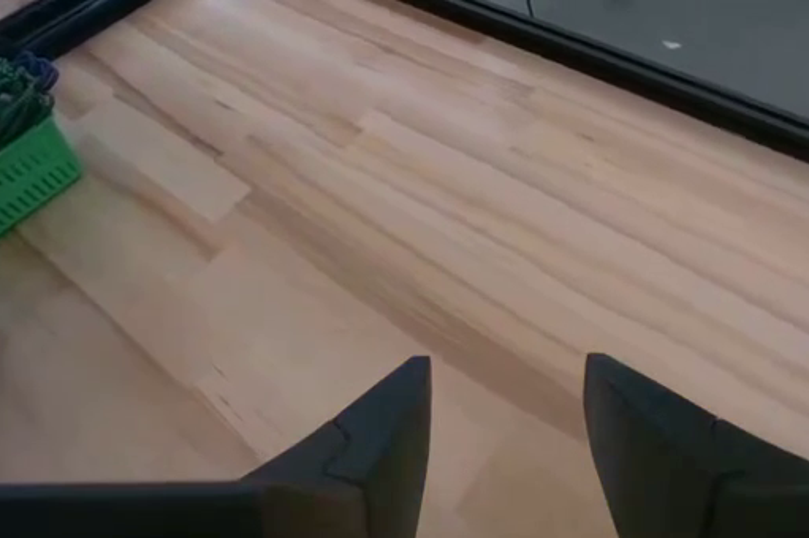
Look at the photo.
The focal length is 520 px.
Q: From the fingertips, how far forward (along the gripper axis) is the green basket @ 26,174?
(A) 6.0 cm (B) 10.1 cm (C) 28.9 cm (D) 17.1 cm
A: C
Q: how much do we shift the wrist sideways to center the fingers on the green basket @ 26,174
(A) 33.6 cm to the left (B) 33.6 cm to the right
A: A
